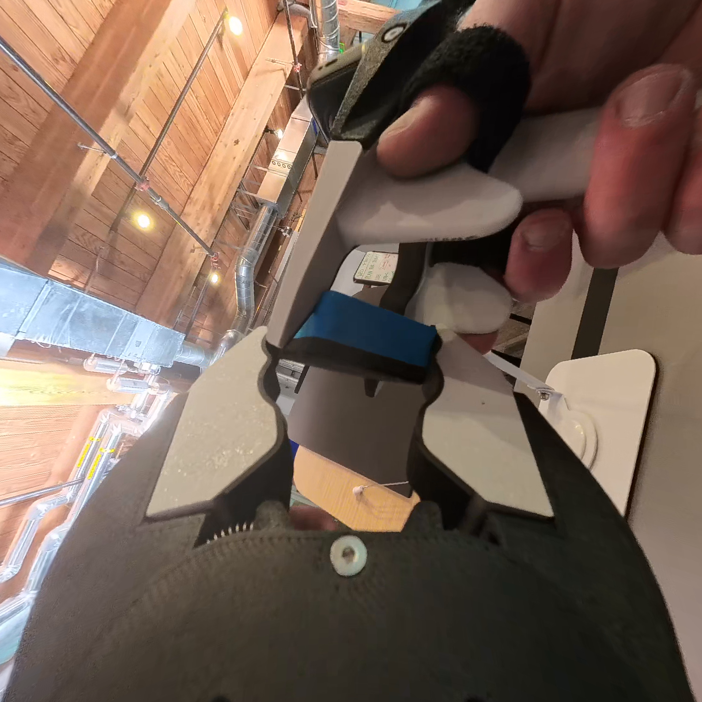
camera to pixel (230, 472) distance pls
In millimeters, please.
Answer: 66 mm.
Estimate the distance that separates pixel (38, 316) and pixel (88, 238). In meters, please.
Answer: 1.287 m.
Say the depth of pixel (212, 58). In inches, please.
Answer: 112.8 in.
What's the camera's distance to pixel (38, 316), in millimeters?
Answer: 1444 mm.
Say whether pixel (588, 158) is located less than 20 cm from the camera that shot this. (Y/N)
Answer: Y.
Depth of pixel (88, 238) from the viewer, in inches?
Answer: 92.5 in.
